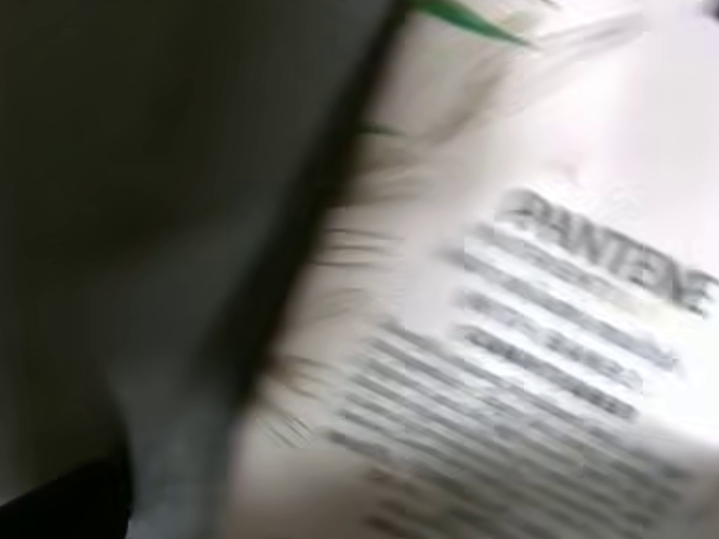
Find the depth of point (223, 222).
9.9 centimetres
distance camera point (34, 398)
10.5 centimetres
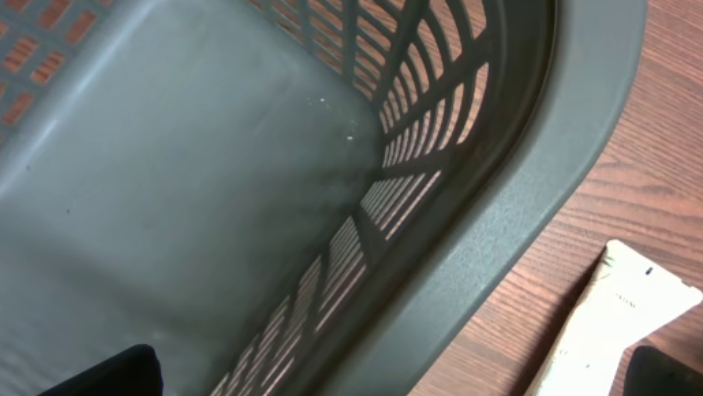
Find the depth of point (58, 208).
38.0 centimetres
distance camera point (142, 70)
37.6 centimetres
